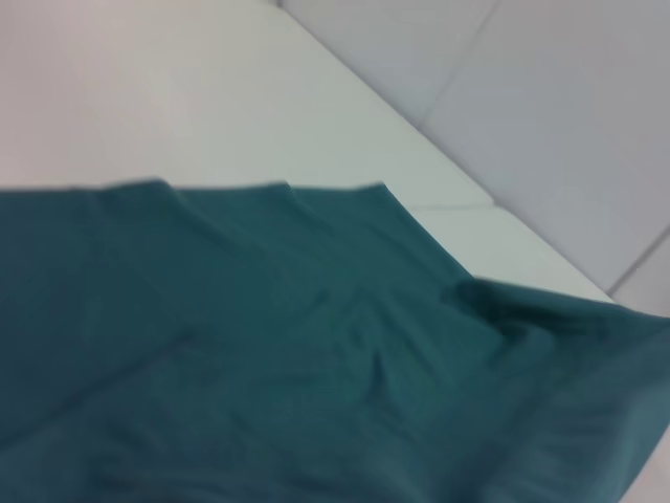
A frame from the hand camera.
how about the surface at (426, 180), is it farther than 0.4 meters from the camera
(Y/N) Y
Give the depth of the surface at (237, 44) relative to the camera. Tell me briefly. 0.905 meters from the camera.
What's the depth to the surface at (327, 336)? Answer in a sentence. The depth is 0.467 meters.
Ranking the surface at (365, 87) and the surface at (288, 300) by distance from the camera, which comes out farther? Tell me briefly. The surface at (365, 87), by depth.
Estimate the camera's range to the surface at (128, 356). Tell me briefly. Roughly 0.362 meters.
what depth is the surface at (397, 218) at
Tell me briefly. Roughly 0.687 meters from the viewpoint.
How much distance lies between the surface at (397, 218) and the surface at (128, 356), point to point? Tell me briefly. approx 0.388 meters
